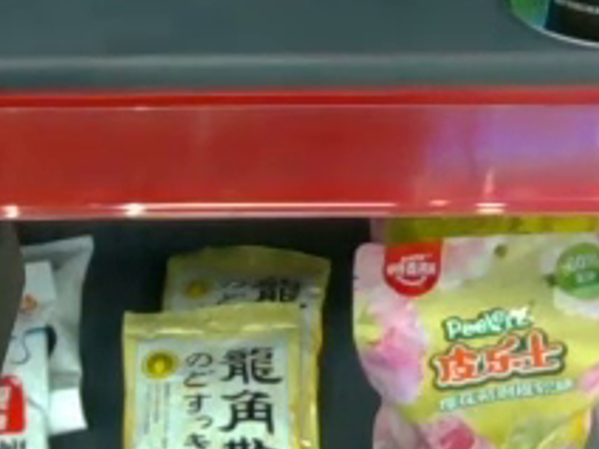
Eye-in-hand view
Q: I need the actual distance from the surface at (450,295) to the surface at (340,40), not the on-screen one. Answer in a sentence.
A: I'd say 12.1 inches.
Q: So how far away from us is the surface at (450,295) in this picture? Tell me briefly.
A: Maybe 22.8 inches.
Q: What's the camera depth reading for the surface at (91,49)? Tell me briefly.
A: 11.9 inches or so.
